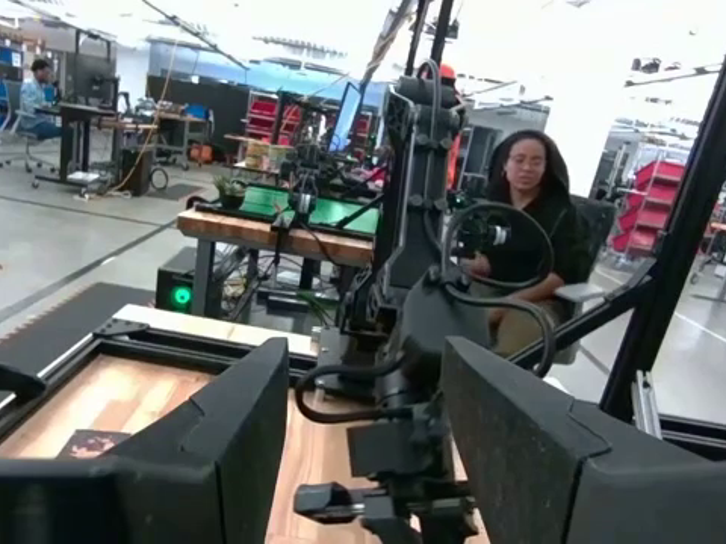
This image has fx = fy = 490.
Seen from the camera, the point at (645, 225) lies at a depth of 555 centimeters.
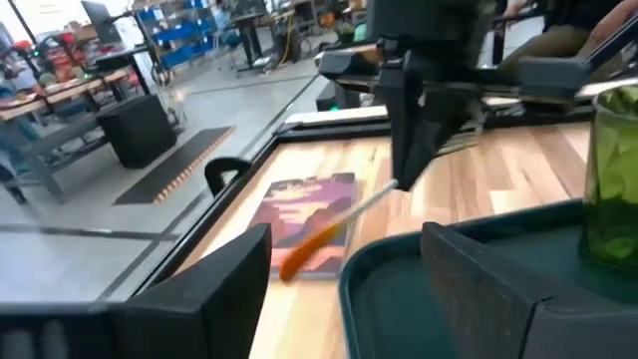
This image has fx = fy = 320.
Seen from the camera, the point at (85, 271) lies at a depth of 190 centimeters.
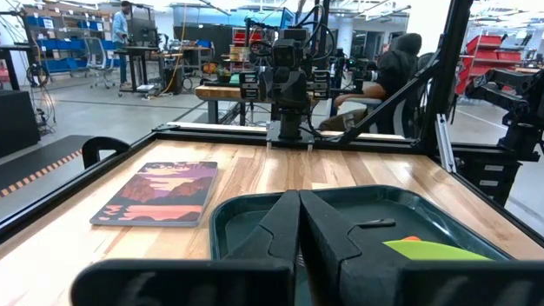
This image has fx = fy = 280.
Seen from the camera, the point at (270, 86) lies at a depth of 56 centimeters.
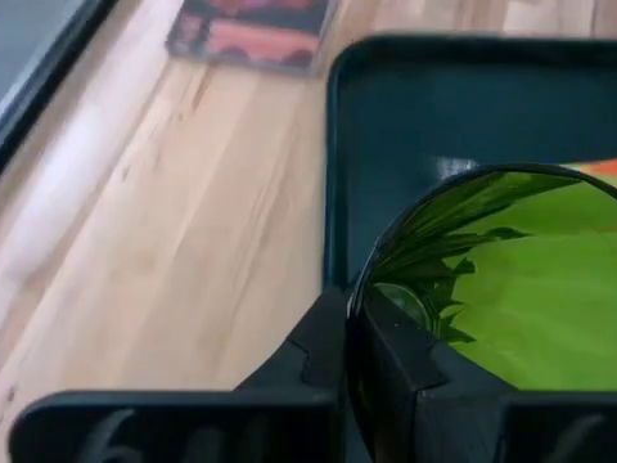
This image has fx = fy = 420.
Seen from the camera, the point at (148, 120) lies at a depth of 40 centimeters.
